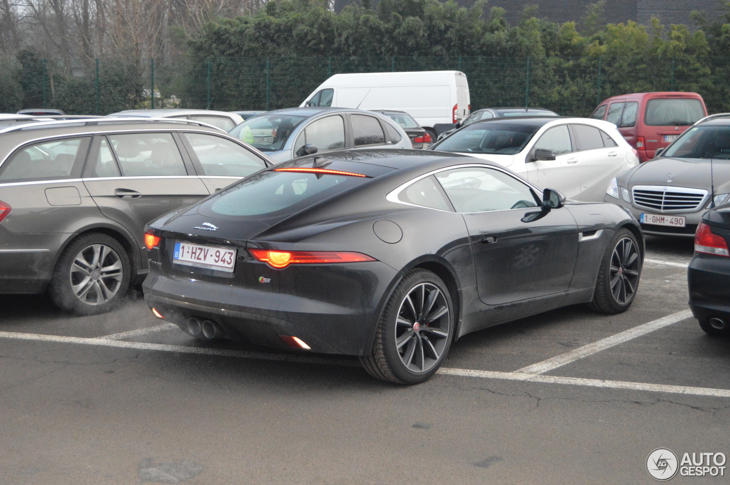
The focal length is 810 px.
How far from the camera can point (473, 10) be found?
3028 centimetres

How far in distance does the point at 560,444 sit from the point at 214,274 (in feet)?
7.15

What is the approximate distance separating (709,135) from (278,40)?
75.7ft

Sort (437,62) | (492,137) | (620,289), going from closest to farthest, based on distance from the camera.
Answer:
(620,289)
(492,137)
(437,62)

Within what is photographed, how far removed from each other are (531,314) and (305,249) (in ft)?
7.16

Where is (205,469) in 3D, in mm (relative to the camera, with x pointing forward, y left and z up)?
(3746, 736, -1047)

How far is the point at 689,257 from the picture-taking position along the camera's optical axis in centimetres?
980

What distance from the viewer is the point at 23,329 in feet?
20.6

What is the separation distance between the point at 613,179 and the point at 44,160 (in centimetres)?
738

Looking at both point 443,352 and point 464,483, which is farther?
point 443,352

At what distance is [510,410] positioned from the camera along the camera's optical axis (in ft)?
15.0

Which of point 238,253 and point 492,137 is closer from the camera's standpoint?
point 238,253

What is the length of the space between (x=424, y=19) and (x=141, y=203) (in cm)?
2519

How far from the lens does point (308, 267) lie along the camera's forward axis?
180 inches

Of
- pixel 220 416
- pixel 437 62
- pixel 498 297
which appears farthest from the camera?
pixel 437 62

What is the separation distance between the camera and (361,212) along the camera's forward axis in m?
4.89

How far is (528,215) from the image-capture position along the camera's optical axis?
591 centimetres

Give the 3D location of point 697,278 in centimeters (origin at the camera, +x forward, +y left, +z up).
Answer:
(570, -233, -25)

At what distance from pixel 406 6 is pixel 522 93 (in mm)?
6353

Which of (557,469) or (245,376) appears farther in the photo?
(245,376)

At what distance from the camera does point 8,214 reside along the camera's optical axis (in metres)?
6.04

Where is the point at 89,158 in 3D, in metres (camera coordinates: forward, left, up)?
(6.75, 2.29, 0.70)

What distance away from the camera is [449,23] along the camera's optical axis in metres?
29.9
